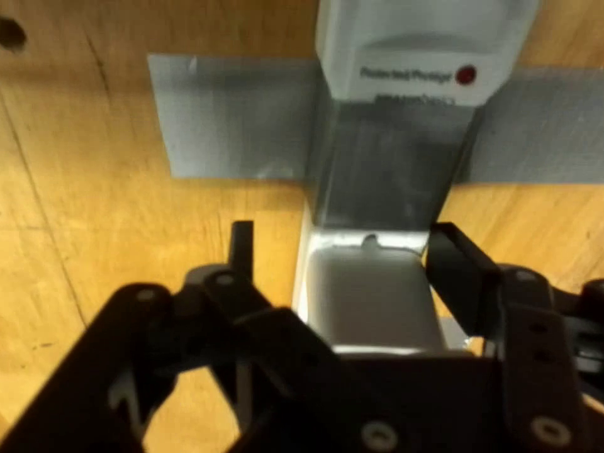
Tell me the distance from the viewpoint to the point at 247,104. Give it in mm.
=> 160 mm.
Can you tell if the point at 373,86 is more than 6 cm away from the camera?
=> Yes.
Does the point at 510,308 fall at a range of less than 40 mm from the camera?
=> No.
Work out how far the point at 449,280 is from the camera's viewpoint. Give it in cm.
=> 15.1 cm.
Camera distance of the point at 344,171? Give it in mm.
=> 147 mm.
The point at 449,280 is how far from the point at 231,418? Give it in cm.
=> 23.0 cm.
